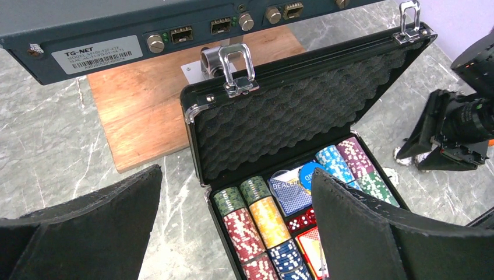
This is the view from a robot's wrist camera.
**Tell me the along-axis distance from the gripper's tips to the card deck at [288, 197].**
104 mm

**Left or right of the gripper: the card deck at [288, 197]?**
right

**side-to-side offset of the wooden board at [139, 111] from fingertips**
left 190 mm

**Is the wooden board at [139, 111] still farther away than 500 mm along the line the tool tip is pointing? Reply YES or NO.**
NO

